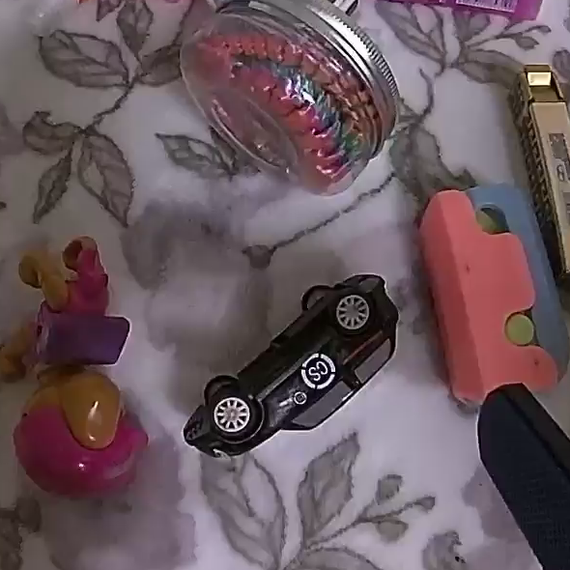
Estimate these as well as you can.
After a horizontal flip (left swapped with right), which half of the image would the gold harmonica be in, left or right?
Left
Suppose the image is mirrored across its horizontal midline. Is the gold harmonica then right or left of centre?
Right
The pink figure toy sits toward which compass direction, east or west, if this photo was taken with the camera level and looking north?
West
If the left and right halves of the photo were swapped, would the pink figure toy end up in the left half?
No
